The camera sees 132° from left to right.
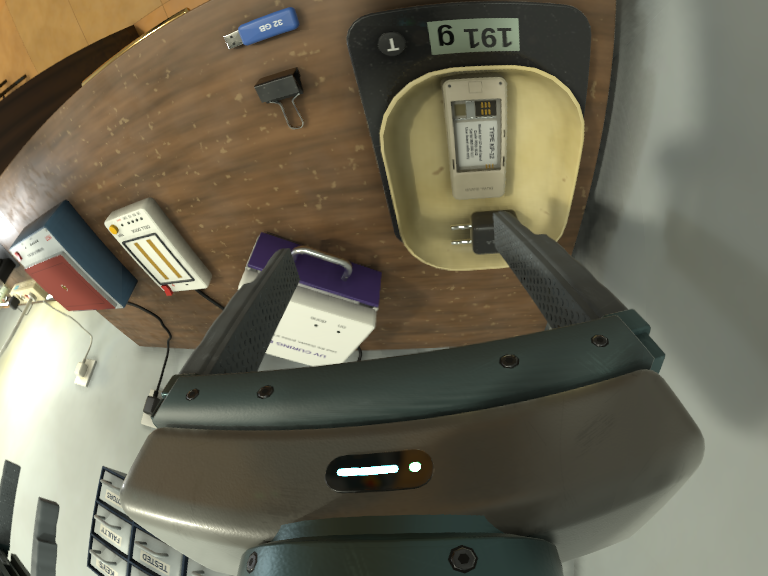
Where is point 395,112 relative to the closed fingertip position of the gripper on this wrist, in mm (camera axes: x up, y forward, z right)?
(95, 1, 2)

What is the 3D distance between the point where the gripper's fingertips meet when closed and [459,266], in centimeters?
13.3

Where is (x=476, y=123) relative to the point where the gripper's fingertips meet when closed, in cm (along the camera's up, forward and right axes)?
(9.0, 0.4, 6.0)

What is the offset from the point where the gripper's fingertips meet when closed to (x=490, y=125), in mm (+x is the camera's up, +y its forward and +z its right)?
(90, 4, 70)

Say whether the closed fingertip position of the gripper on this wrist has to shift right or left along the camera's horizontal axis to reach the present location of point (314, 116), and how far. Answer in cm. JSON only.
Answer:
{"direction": "left", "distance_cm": 6.2}

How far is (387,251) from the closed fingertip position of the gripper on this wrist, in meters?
0.161

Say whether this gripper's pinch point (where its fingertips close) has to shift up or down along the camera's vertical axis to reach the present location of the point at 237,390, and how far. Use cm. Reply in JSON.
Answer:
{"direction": "down", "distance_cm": 5.2}

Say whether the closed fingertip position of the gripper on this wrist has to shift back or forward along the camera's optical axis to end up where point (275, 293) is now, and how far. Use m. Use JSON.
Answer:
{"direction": "back", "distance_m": 0.032}

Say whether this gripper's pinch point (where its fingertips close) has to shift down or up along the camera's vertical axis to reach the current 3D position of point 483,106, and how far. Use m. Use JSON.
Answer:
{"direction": "up", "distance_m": 0.099}

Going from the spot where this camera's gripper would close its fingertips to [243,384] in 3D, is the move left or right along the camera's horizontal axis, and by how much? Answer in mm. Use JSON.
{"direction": "left", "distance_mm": 42}

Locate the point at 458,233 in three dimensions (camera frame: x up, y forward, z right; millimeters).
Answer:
(52, 310, 71)

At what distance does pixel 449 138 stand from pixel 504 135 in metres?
0.040

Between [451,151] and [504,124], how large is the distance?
0.044 meters

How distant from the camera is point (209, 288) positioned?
449 millimetres

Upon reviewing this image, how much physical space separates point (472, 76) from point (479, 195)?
10.0cm

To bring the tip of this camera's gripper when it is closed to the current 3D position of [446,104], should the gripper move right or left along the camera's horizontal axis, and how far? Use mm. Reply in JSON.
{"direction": "right", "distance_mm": 36}

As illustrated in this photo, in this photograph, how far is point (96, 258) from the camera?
36.1cm

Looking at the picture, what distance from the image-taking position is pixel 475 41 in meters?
0.171

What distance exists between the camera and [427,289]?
0.418m

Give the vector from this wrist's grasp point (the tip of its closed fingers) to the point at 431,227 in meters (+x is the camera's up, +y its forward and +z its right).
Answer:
(0.031, 0.100, 0.039)
